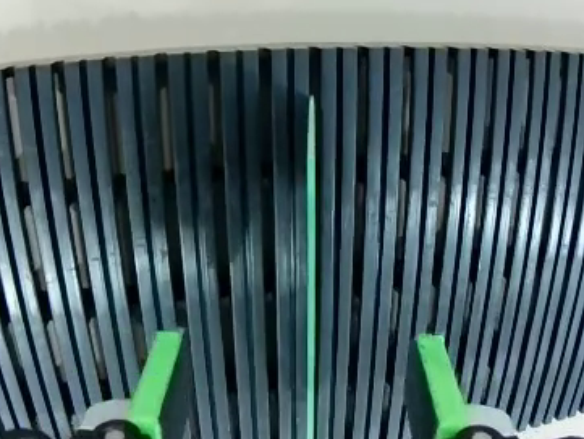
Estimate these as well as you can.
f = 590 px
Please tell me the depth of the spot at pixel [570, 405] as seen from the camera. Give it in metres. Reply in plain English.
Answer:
The distance between the lens and the spot at pixel [570, 405] is 0.262 metres.
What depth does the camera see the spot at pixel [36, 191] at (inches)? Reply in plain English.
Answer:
From the viewpoint of this photo, the spot at pixel [36, 191] is 6.8 inches away.
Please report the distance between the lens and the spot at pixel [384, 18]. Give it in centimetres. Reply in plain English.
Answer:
The spot at pixel [384, 18] has a depth from the camera of 19.8 centimetres.
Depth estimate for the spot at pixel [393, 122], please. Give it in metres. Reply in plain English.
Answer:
The spot at pixel [393, 122] is at a depth of 0.189 metres.
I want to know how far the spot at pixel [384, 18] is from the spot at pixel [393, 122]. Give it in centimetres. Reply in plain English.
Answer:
A straight line from the spot at pixel [384, 18] to the spot at pixel [393, 122] would be 4.0 centimetres long.
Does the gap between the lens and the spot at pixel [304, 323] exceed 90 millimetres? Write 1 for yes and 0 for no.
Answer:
1
